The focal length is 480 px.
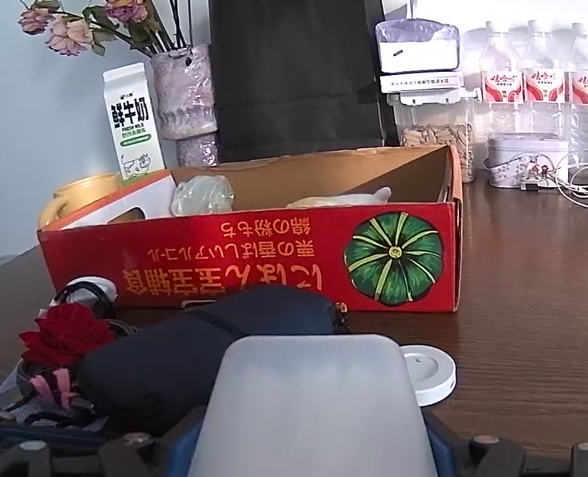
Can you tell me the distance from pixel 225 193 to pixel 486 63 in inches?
16.46

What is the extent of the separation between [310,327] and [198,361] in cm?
6.1

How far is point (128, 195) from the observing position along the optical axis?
483 mm

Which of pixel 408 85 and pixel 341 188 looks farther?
pixel 408 85

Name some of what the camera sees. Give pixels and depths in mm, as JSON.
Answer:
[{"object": "black paper bag", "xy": [299, 59], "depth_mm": 653}, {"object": "translucent white plastic container", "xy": [312, 418], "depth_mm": 105}]

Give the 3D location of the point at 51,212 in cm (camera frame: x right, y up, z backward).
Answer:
(-29.2, 3.9, -52.7)

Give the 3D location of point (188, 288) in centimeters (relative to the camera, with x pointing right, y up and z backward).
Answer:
(-7.5, -3.4, -33.2)

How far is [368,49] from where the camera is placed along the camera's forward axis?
596 millimetres

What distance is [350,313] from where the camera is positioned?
0.986 feet

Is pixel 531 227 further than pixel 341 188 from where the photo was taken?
No

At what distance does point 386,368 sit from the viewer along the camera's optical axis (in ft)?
0.401

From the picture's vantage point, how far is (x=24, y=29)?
71.2cm

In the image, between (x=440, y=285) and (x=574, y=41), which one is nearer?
(x=440, y=285)

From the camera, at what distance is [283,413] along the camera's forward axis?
0.107 meters

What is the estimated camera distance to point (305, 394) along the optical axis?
0.371 feet

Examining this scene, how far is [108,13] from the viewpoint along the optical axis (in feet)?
2.067

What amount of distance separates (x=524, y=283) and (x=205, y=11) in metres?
0.723

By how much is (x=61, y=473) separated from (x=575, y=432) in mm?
193
